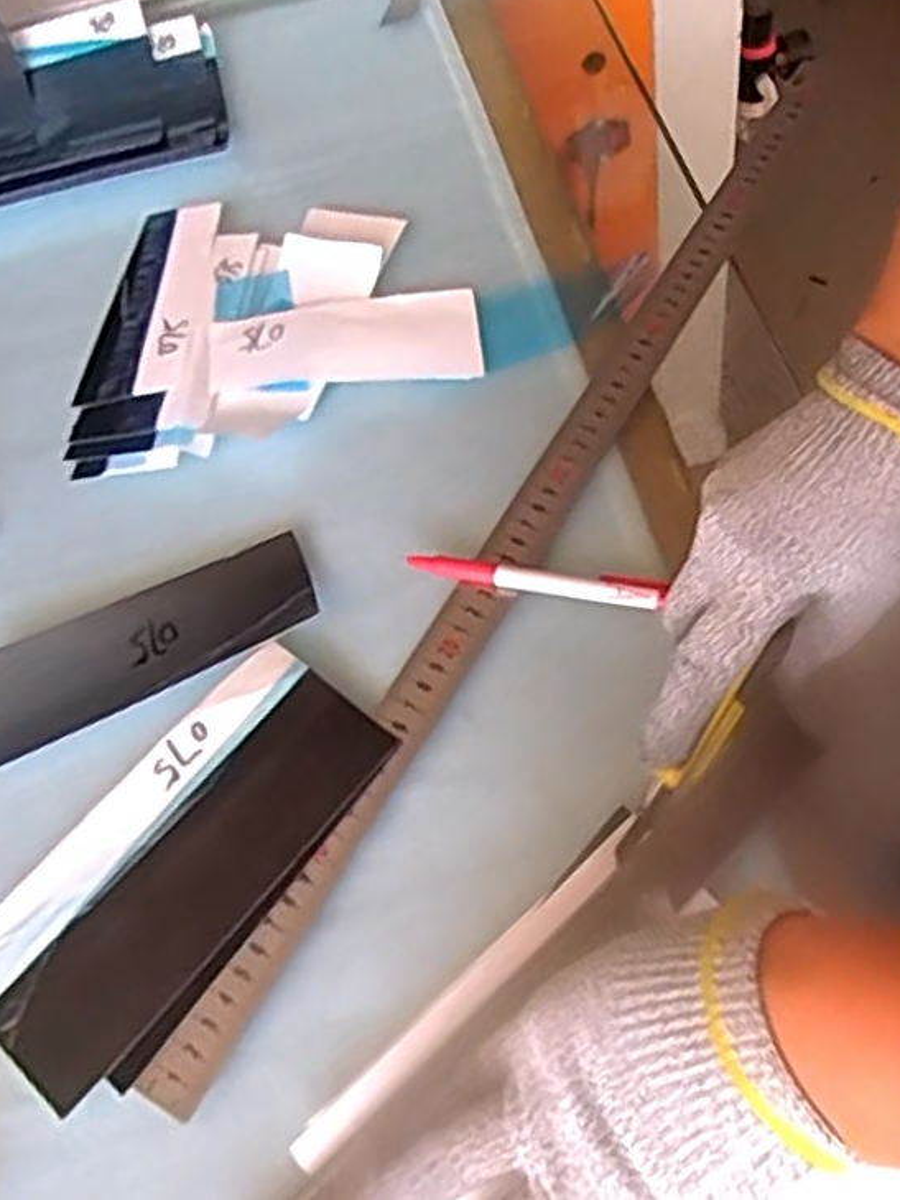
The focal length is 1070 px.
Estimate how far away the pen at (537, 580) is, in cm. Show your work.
Edges: (407, 565), (666, 595)
Actual size across the line of sight ~ 11.7 cm
Apparent size = sqrt((666 - 407)**2 + (595 - 565)**2) = 261 px
Depth = focal length * actual size / apparent size = 1070 * 11.7 / 261 = 48.0 cm
